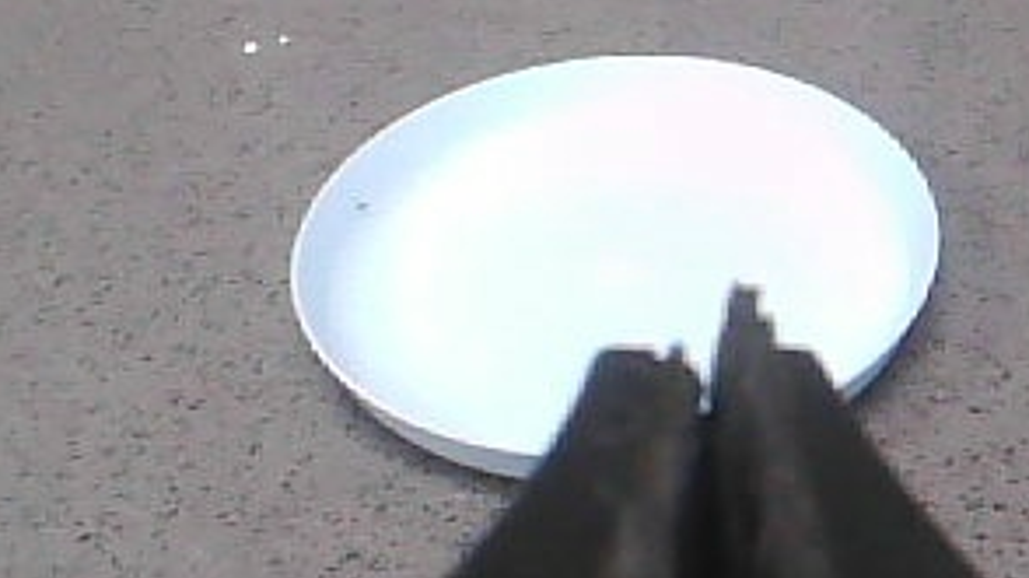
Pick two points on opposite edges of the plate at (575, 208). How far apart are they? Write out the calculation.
Real size ≈ 18.2 cm
Edges: (303, 325), (922, 175)
Size in the image = sqrt((922 - 303)^2 + (325 - 175)^2) = 637 px
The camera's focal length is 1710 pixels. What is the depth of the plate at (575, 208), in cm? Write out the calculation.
Depth = focal length * real size / size in the image = 1710 * 18.2 / 637 = 48.9 cm
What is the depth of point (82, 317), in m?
0.498
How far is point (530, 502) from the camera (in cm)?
9.6
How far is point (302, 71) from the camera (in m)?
0.609
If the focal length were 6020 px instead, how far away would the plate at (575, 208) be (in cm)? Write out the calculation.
Depth = focal length * real size / size in the image = 6020 * 18.2 / 637 = 172.0 cm
